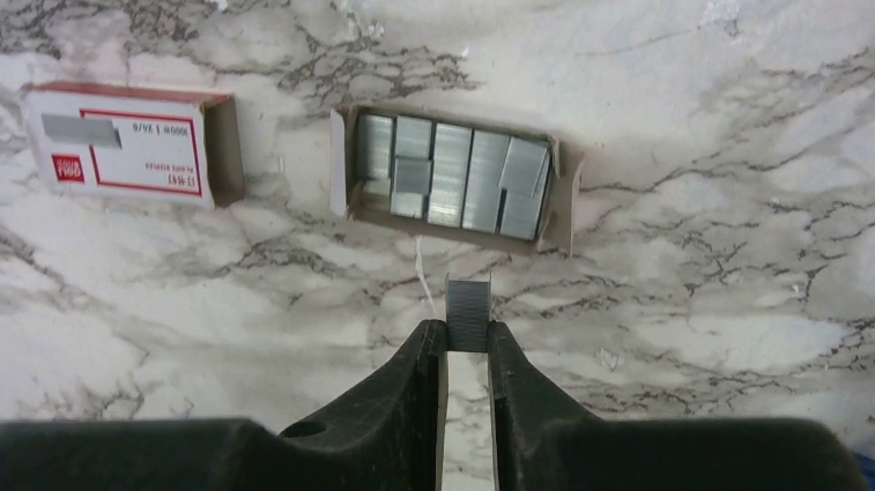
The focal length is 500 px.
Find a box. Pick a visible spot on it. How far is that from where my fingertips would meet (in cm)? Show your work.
Where the fingertips would meet: at (467, 331), depth: about 14.9 cm
Box: at (130, 142), depth: about 17.2 cm
Ahead = object depth - fingertip depth = 17.2 - 14.9 = 2.3 cm
Right of the fingertips: about -11.8 cm
Down from the fingertips: about -6.2 cm
Distance = sqrt(ahead^2 + right^2 + down^2) = sqrt(2.3^2 + (-11.8)^2 + (-6.2)^2) = 13.5 cm
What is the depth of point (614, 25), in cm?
15.5
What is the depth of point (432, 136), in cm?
16.9
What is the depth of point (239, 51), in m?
0.172
